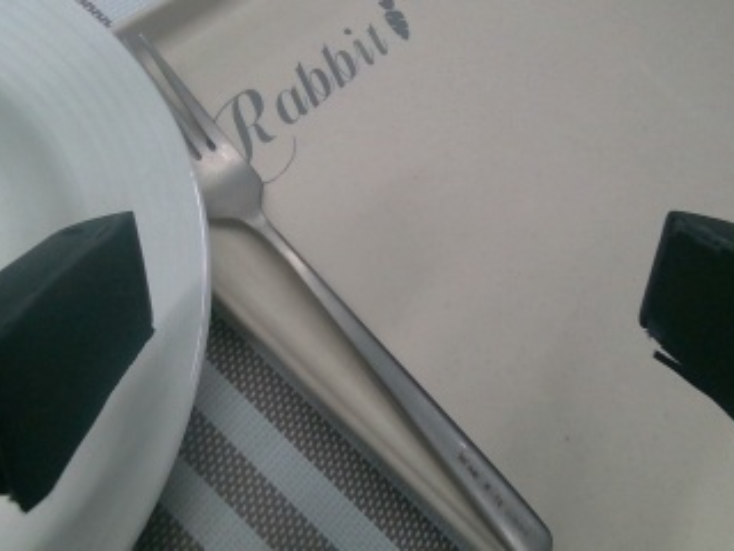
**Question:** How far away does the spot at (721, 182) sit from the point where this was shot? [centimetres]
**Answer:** About 20.1 cm

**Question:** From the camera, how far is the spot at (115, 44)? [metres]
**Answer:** About 0.130 m

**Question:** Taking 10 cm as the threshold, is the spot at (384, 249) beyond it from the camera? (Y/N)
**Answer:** Y

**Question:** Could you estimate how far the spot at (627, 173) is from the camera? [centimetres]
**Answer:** About 19.3 cm

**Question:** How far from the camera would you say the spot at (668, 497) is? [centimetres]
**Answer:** About 15.7 cm

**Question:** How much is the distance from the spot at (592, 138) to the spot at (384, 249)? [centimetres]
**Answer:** About 9.9 cm

